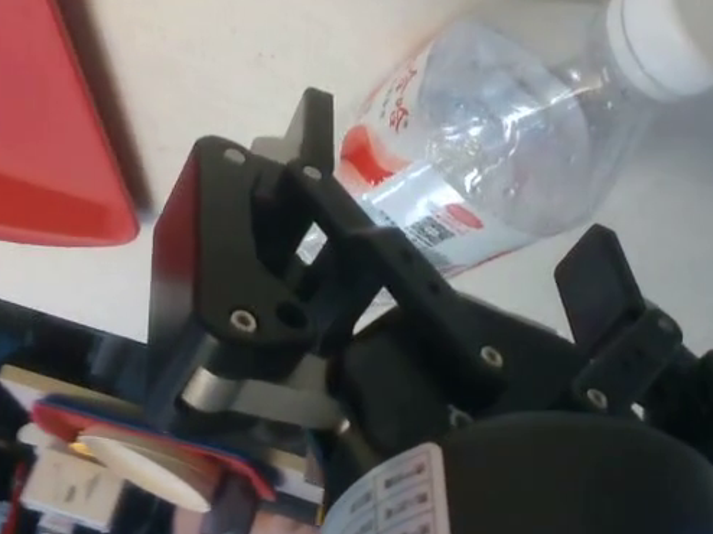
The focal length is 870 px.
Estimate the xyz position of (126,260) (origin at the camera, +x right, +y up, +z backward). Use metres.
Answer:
(-0.144, 0.004, -0.549)

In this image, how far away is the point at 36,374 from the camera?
1.33 m

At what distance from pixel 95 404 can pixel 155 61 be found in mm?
1047

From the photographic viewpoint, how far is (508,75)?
233mm

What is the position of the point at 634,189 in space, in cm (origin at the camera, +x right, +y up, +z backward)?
(10.4, 2.9, -33.1)

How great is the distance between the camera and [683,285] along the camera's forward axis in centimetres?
38.3

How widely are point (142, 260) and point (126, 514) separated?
4.11 metres

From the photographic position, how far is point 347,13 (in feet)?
0.95

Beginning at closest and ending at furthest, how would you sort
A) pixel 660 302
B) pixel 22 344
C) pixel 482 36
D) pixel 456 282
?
1. pixel 482 36
2. pixel 660 302
3. pixel 456 282
4. pixel 22 344

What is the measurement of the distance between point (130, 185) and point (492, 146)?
26.0cm

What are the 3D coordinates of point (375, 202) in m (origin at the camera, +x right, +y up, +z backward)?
(0.006, 0.020, -0.277)

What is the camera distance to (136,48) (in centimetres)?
34.2

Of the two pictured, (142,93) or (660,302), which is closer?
(142,93)

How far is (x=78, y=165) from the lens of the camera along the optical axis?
17.44 inches

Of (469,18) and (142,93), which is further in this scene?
(142,93)

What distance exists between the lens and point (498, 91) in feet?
0.77

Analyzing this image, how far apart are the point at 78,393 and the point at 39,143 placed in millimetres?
957

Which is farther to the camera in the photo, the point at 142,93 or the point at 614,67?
the point at 142,93

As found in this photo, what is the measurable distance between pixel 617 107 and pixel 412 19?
0.281ft

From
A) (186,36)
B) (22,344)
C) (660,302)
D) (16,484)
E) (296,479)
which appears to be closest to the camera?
(186,36)

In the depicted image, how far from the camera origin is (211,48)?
1.078 feet

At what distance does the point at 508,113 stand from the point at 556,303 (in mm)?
212

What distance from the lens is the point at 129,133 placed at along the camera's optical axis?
40.3 cm
